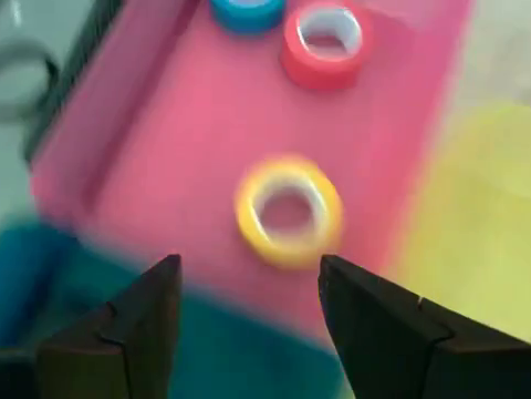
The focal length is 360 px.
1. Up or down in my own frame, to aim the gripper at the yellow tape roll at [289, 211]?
down
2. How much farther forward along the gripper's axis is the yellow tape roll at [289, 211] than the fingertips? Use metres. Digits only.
0.114
